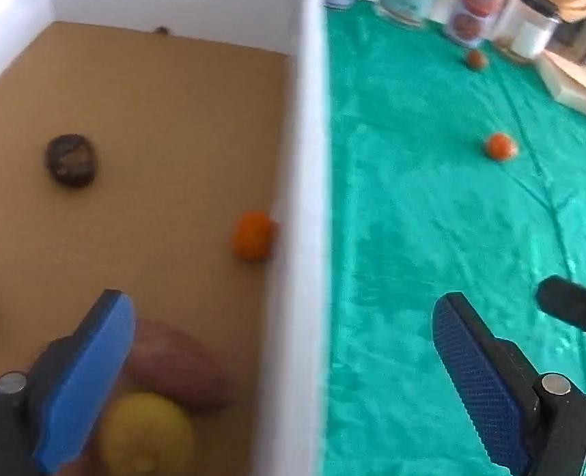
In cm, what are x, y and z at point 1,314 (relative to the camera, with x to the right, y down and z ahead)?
(-18.3, 5.5, 21.8)

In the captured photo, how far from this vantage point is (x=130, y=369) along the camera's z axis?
0.202m

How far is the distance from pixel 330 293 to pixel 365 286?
0.087 feet

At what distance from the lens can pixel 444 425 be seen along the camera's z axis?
0.251m

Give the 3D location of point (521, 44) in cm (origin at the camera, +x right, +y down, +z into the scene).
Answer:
(37.0, -29.6, 54.9)

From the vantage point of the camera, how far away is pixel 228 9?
380 millimetres

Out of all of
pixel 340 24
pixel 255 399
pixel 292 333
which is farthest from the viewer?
pixel 340 24

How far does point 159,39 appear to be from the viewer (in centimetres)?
39.6

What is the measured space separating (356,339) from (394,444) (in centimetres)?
7.6

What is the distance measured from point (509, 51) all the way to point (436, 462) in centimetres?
61.2

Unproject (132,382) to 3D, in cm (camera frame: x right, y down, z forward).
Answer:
(-8.8, 8.3, 21.4)

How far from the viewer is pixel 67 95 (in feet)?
1.068

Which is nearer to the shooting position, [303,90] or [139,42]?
[303,90]

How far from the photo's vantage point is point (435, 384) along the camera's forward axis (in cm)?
26.6

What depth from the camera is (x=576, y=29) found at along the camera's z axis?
196.5 cm

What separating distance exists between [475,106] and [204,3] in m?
0.337

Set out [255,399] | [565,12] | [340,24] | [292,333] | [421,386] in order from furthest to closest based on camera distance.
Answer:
[565,12] → [340,24] → [421,386] → [255,399] → [292,333]

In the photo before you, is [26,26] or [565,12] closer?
[26,26]

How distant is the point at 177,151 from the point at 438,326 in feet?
0.861

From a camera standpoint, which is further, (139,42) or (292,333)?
(139,42)

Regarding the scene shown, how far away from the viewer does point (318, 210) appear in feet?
0.653

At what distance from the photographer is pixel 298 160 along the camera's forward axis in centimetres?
21.9

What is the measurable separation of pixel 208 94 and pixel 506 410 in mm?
356
